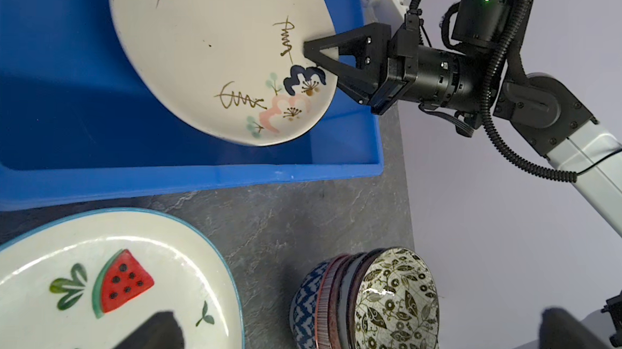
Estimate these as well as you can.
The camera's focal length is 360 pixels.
(1) Image-space vertical direction needed to move the blue plastic bin at (46, 126) onto the cream plate at (218, 7): up or down?
Solution: up
(2) Horizontally speaking, would a leftward step take the gripper toward the cream plate at (218, 7)?
Solution: Yep
(3) To line the gripper up with the round white watermelon-patterned plate at (4, 336) along the image's horizontal axis, should it move left or right?
Solution: left
